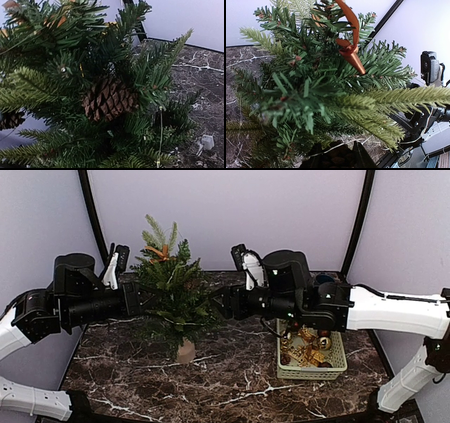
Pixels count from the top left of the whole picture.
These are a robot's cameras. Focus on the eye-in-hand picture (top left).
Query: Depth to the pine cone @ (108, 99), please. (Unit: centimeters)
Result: About 13.7 centimeters.
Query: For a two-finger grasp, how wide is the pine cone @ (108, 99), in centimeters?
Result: About 4.1 centimeters.
